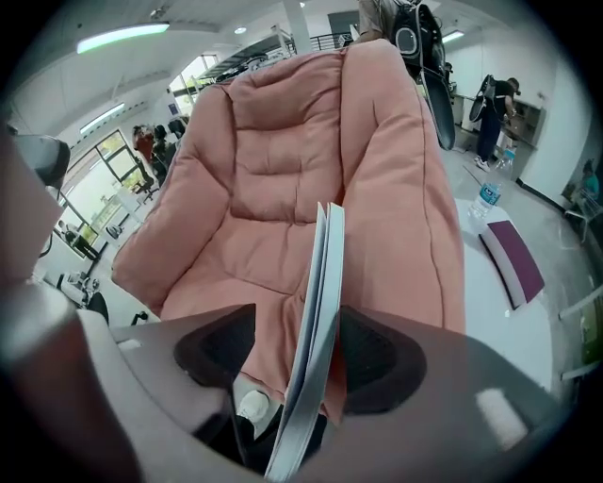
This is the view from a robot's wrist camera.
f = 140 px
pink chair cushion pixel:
x=273, y=179
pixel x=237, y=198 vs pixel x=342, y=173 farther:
Pixel x=237, y=198
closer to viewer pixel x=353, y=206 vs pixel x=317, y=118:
Pixel x=353, y=206
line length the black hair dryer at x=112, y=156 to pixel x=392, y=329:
Not in the image
